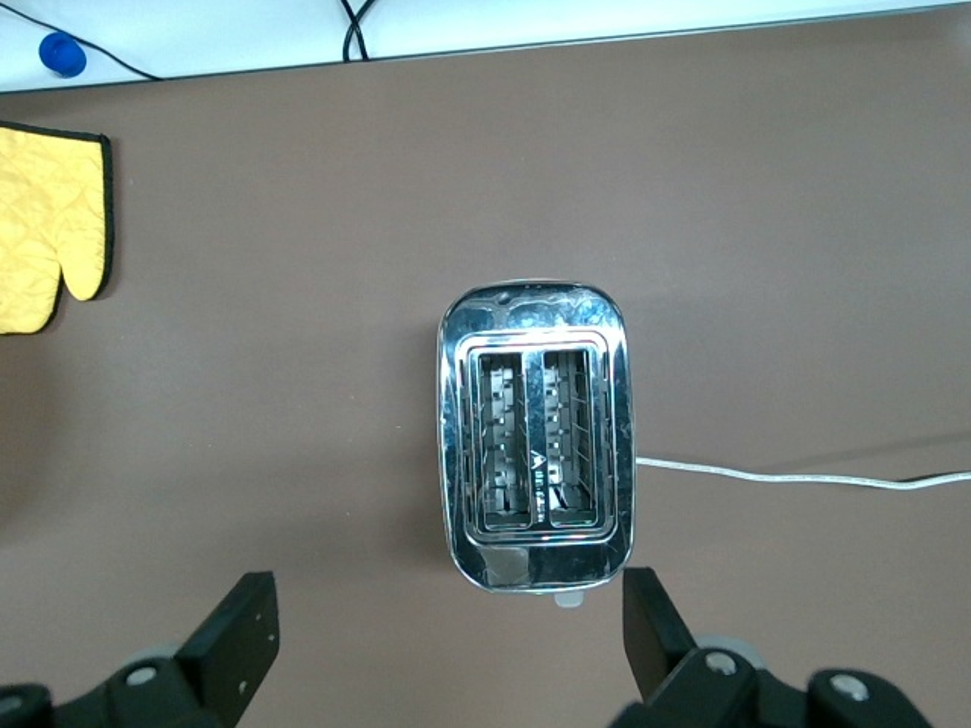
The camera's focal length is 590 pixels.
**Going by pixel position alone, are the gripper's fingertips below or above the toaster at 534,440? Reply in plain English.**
The gripper's fingertips appear below the toaster at 534,440 in the shot.

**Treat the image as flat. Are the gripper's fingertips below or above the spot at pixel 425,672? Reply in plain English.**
The gripper's fingertips appear above the spot at pixel 425,672 in the image.

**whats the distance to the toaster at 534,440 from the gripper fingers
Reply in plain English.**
Roughly 30.1 centimeters.

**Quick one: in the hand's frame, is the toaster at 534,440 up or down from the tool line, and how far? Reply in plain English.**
Go 3.3 centimeters down.

